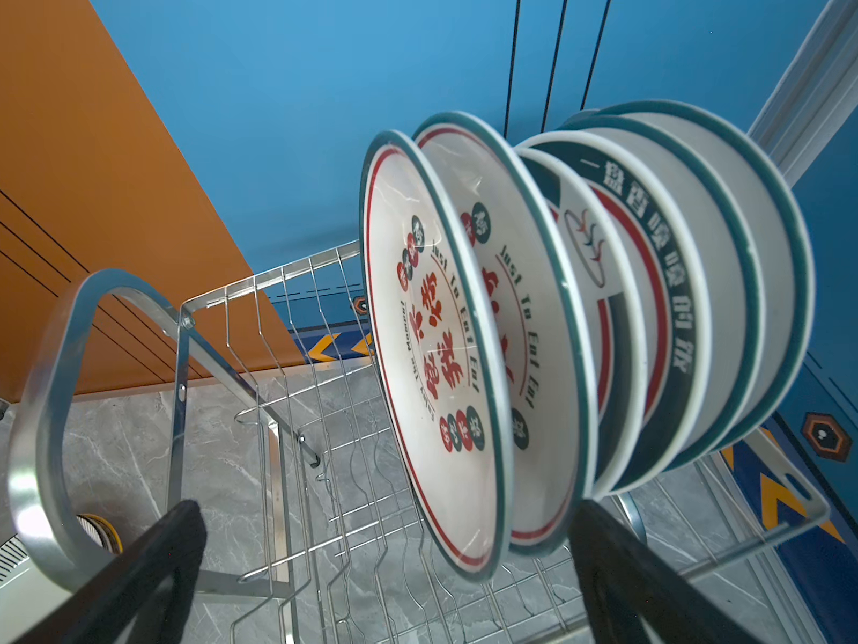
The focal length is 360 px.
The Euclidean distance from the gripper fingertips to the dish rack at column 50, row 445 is 6 inches.
